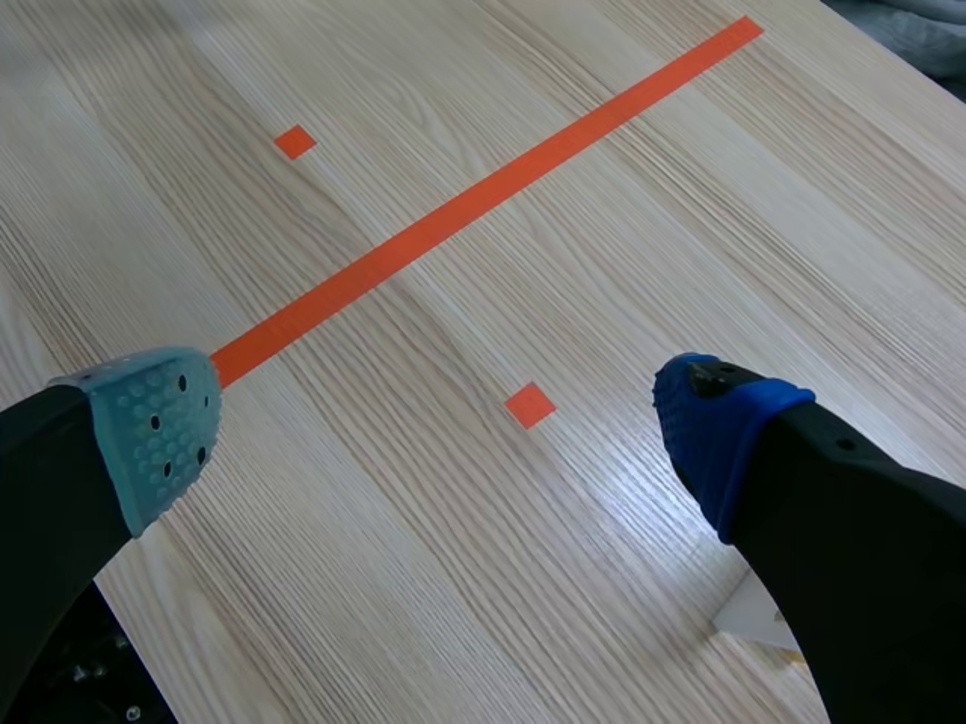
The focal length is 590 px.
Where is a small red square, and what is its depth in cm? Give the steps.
Pixel: (529, 404)
Opposite edges: (517, 390), (540, 420)
Span in the image = √((540 − 517)² + (420 − 390)²) = 38 px
True span ≈ 2.0 cm
Distance from the camera = focal length × true span ÷ span in the image = 590 × 2.0 ÷ 38 = 31.1 cm
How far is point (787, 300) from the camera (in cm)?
34.5
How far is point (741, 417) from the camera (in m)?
0.090
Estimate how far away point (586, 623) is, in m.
0.272
